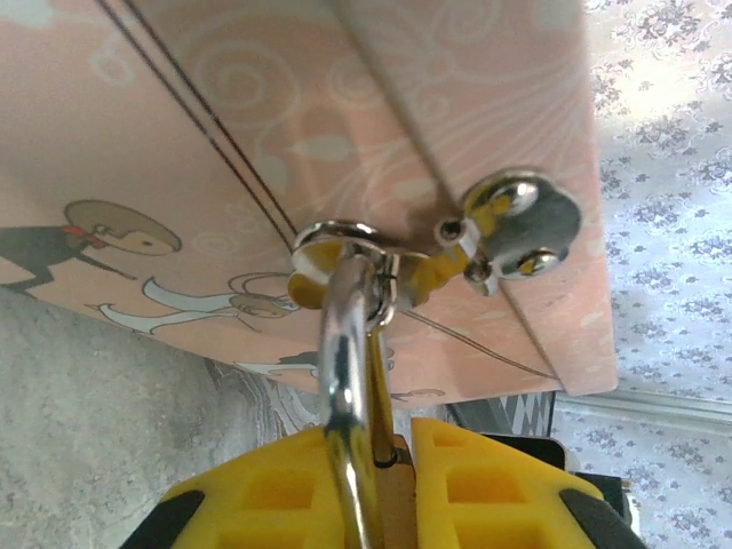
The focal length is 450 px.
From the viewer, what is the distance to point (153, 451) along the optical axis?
146mm

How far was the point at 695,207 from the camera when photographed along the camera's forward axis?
0.55m

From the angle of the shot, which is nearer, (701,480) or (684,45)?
(684,45)

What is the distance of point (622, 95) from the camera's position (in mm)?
488

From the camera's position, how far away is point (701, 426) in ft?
2.56

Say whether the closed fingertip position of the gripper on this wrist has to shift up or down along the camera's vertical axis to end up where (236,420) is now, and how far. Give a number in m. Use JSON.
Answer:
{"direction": "down", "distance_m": 0.022}

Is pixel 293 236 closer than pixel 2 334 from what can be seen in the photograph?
Yes

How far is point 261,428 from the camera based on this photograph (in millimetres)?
188

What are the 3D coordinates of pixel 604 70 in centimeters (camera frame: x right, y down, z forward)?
(25.0, -22.0, 47.7)

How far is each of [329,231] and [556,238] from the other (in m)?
0.04

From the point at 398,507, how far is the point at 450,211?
0.155 ft

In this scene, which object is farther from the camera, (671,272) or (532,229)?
(671,272)

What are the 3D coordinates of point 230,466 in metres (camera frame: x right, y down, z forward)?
(-0.022, 0.030, 0.070)

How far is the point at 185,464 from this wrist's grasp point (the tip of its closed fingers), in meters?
0.10

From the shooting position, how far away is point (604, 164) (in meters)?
0.55

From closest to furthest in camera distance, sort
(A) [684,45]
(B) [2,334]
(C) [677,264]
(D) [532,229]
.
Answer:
1. (D) [532,229]
2. (B) [2,334]
3. (A) [684,45]
4. (C) [677,264]

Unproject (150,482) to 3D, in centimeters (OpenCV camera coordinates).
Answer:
(-7.2, 6.7, 14.4)

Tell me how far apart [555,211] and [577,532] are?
0.04 m

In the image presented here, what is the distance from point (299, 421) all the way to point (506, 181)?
0.583 ft

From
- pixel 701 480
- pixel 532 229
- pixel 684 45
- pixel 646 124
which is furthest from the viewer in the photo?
pixel 701 480

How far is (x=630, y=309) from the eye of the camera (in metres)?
0.70

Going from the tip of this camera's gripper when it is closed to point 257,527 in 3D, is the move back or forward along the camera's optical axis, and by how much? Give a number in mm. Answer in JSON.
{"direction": "back", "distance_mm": 35}

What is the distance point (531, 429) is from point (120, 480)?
0.45 meters

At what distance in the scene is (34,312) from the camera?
115mm

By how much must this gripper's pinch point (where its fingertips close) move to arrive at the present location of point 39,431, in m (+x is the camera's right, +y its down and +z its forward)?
(-0.089, 0.006, 0.024)

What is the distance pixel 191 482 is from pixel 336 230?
0.04 m

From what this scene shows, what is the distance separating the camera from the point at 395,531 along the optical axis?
68 mm
